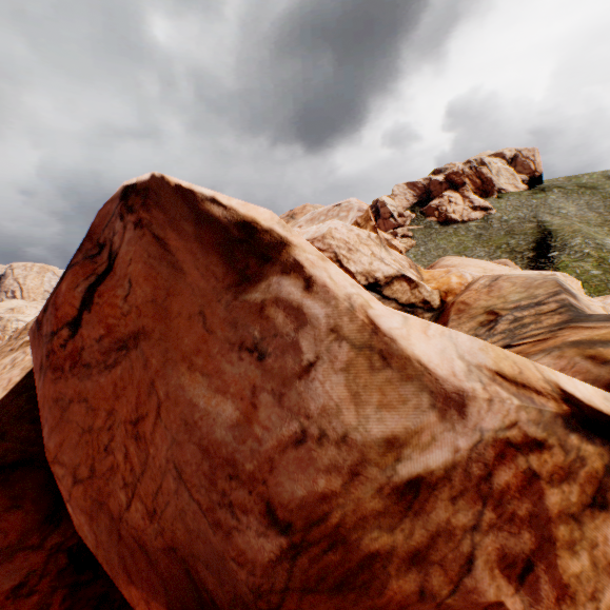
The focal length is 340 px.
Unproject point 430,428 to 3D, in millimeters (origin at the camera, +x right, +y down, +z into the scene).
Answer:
(1503, 1484, 4178)

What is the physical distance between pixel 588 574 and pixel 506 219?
84649 mm

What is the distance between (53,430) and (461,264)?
98.0 ft

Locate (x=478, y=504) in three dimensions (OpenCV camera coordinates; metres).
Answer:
(2.07, 2.38, 4.19)

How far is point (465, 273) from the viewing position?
2051cm

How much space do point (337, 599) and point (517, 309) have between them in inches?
520

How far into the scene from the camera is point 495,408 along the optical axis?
4246 millimetres

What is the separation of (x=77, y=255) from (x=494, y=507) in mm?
8882

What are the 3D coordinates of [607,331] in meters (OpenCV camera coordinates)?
(8.43, 0.72, 9.79)

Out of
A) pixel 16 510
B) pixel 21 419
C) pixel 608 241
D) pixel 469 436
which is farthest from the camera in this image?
pixel 608 241

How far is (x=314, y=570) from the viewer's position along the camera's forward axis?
4.25 m

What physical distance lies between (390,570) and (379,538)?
399 mm

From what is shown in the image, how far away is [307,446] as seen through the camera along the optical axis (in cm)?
441

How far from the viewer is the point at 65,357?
6.93 metres

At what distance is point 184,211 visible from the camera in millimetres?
5522

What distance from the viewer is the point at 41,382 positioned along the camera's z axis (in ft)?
25.1

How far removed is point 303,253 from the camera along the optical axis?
493cm

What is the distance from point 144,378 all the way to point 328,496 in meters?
3.54

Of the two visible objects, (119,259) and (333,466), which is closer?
(333,466)

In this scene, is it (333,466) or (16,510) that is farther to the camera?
(16,510)

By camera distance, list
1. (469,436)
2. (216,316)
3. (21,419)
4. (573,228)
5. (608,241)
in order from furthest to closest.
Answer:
(573,228)
(608,241)
(21,419)
(216,316)
(469,436)

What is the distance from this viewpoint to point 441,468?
165 inches

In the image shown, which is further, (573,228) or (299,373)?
(573,228)
